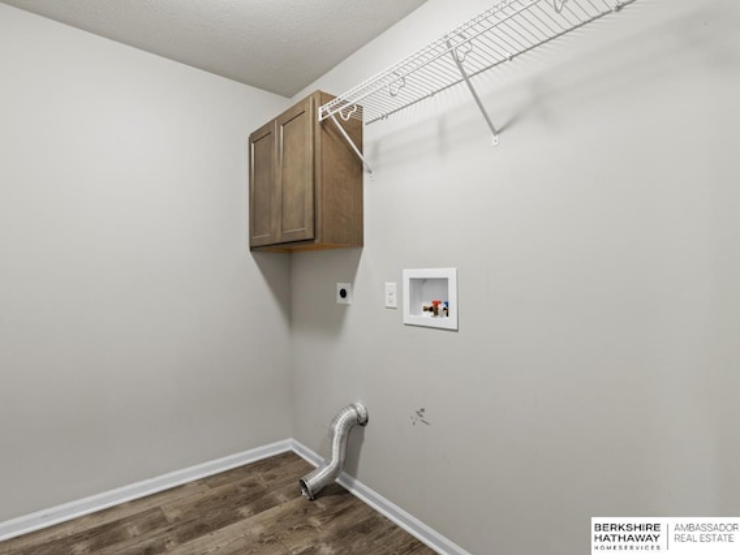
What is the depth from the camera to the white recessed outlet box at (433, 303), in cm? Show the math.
Edges: (430, 268), (430, 328)
True size parallel to the image plane ≈ 27.2 cm
Apparent size = 328 - 268 = 60 px
Focal length ≈ 380 px
Distance = focal length × true size / apparent size = 380 × 27.2 / 60 = 172.3 cm
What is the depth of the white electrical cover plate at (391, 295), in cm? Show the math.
Edges: (391, 282), (391, 308)
True size parallel to the image plane ≈ 13.2 cm
Apparent size = 308 - 282 = 26 px
Distance = focal length × true size / apparent size = 380 × 13.2 / 26 = 192.9 cm
